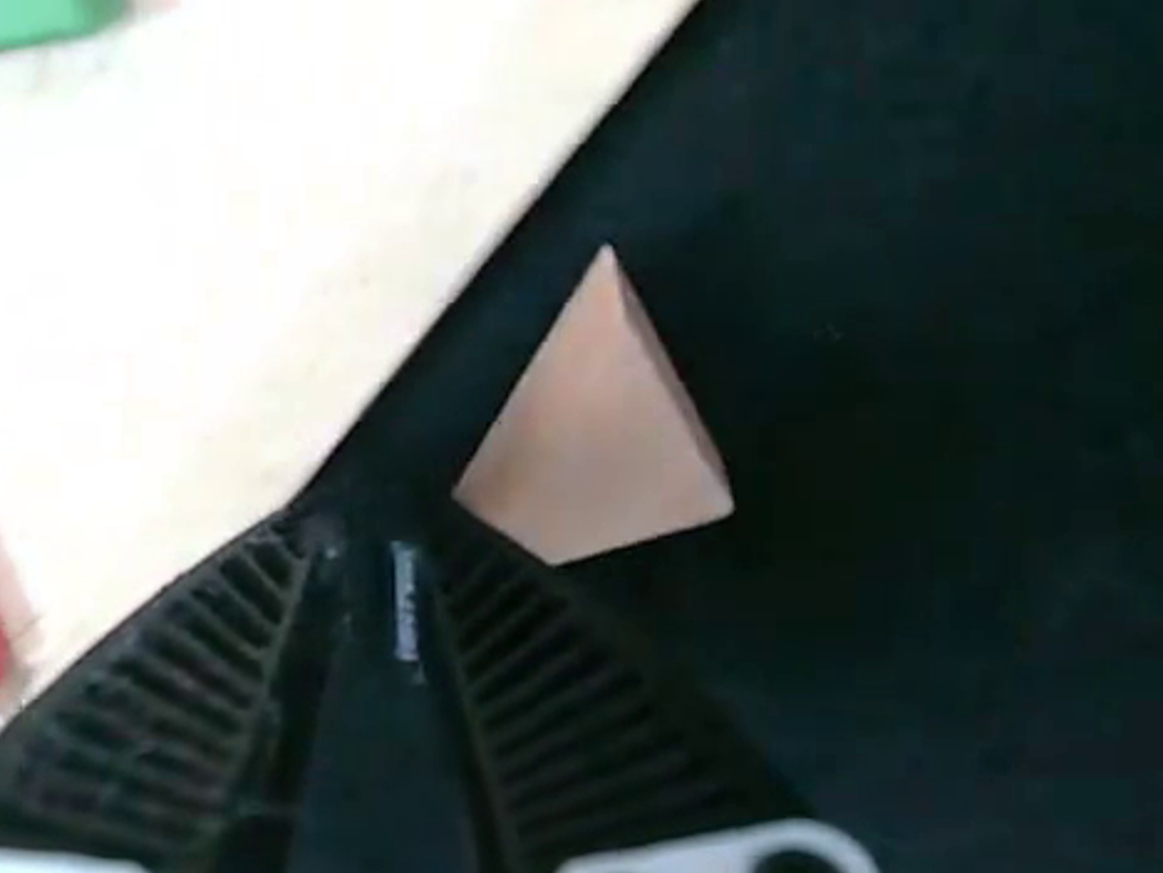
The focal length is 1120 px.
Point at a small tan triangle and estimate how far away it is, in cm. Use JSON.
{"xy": [596, 432], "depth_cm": 11.1}
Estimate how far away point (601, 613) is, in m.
0.105
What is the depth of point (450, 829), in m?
0.142
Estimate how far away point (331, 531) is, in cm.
11.5
